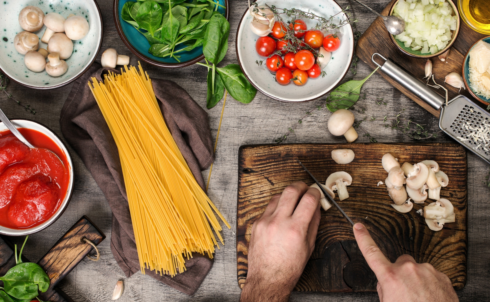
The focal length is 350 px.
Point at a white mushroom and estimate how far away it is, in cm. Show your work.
Pixel: (342, 124)
Endpoints: (334, 111), (353, 141)
Size in pixels = √((353 - 334)² + (141 - 111)²) = 36 px
True size ≈ 4.5 cm
Distance = focal length · true size / size in pixels = 350 · 4.5 / 36 = 43.8 cm
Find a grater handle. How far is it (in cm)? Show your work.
Pixel: (410, 82)
Endpoints: (373, 54), (441, 105)
Size in pixels = √((441 - 373)² + (105 - 54)²) = 85 px
True size ≈ 10.8 cm
Distance = focal length · true size / size in pixels = 350 · 10.8 / 85 = 44.5 cm
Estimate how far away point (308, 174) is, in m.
0.465
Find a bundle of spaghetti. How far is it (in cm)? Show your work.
Pixel: (156, 176)
Endpoints: (118, 75), (184, 269)
Size in pixels = √((184 - 118)² + (269 - 75)²) = 205 px
True size ≈ 25.9 cm
Distance = focal length · true size / size in pixels = 350 · 25.9 / 205 = 44.2 cm
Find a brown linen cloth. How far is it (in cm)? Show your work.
Pixel: (110, 172)
Endpoints: (99, 65), (187, 294)
Size in pixels = √((187 - 99)² + (294 - 65)²) = 245 px
True size ≈ 32.1 cm
Distance = focal length · true size / size in pixels = 350 · 32.1 / 245 = 45.9 cm
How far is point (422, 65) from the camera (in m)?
0.462
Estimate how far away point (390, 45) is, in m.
0.461
